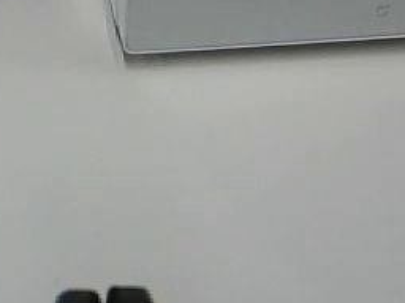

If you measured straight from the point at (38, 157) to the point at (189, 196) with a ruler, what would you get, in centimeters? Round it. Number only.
10
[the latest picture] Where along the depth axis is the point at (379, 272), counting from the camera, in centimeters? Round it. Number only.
44
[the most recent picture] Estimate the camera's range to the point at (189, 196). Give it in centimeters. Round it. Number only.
47
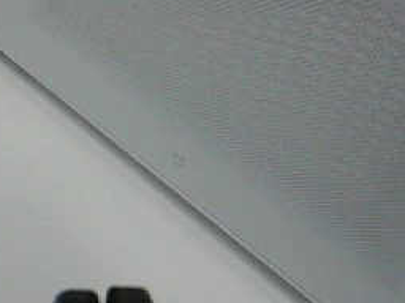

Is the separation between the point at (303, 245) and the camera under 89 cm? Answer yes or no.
Yes
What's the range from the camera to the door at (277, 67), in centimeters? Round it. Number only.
34
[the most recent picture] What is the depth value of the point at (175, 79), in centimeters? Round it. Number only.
40
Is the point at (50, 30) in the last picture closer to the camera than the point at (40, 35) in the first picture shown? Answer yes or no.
Yes
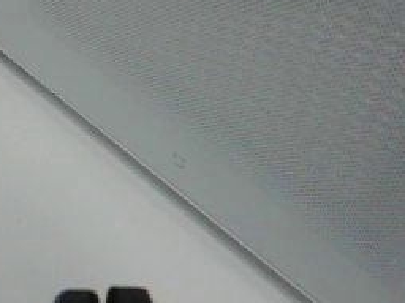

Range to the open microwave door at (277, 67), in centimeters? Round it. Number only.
34
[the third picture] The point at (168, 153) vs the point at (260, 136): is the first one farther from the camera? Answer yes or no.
Yes
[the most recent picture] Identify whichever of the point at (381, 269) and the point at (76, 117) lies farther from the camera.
point at (76, 117)
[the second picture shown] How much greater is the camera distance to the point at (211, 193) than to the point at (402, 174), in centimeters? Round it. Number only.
11
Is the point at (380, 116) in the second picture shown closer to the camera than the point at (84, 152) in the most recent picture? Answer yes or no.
Yes
